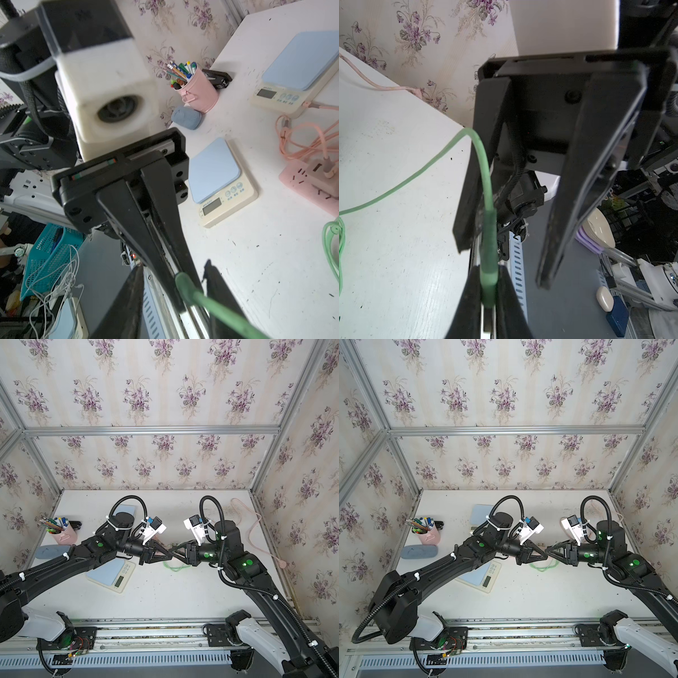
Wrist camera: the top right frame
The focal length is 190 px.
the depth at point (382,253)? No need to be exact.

approx. 27 cm

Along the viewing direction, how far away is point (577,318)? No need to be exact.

approx. 48 cm

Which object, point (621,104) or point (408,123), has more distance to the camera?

point (408,123)

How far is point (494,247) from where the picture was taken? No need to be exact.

approx. 8 cm

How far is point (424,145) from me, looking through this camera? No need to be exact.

approx. 44 cm

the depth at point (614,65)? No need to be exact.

approx. 9 cm

